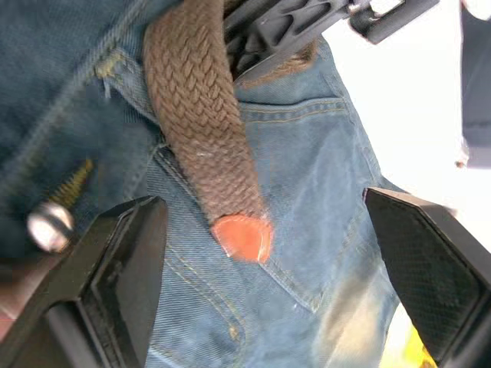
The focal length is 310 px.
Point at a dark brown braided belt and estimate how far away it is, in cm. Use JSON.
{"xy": [201, 107], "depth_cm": 11.1}
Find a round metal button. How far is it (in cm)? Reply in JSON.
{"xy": [51, 225], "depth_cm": 9.2}
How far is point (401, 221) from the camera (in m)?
0.081
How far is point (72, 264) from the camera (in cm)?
6.1
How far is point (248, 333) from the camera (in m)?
0.192
